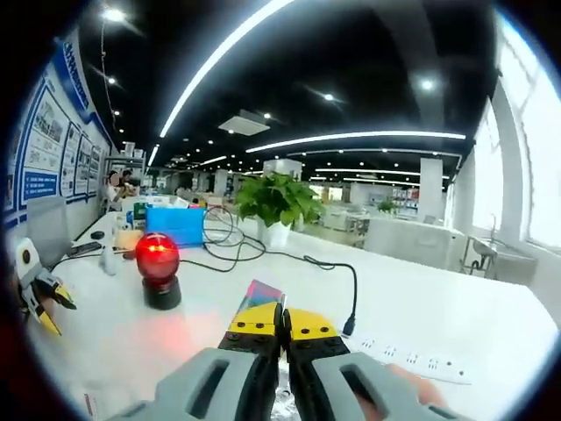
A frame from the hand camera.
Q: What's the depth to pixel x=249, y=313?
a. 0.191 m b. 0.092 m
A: b
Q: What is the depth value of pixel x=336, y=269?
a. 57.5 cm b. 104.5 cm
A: a
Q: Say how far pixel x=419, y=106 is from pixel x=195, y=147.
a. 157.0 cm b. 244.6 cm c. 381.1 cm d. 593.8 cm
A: d
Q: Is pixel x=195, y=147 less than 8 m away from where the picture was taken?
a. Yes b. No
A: a
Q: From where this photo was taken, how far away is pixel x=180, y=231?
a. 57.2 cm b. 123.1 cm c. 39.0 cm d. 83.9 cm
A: a
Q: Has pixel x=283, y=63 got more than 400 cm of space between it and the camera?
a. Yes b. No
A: b
